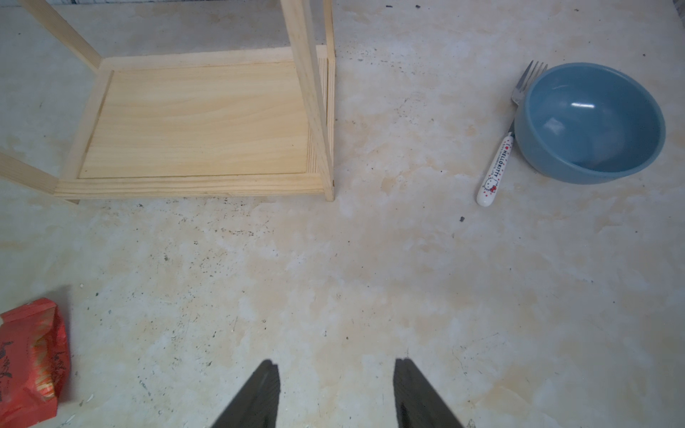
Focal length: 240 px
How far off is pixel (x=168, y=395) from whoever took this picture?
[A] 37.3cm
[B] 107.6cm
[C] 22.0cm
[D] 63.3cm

[C]

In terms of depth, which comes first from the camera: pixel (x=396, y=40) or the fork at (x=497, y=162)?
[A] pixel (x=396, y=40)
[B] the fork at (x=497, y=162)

[B]

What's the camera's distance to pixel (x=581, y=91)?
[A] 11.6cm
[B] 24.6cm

[B]

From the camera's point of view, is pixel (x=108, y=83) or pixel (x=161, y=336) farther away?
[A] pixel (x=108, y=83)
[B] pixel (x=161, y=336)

[A]

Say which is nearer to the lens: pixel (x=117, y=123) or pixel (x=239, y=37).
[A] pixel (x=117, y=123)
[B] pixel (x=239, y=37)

[A]

